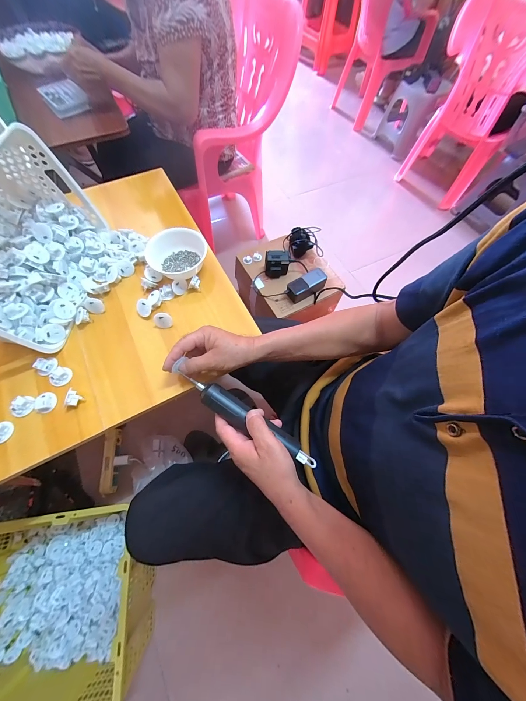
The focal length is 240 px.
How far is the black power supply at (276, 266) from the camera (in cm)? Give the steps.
Edges: (278, 249), (278, 278)
Physical size: about 9.6 cm
Apparent size = 278 - 249 = 29 px
Distance = focal length * physical size / apparent size = 240 * 9.6 / 29 = 79.4 cm
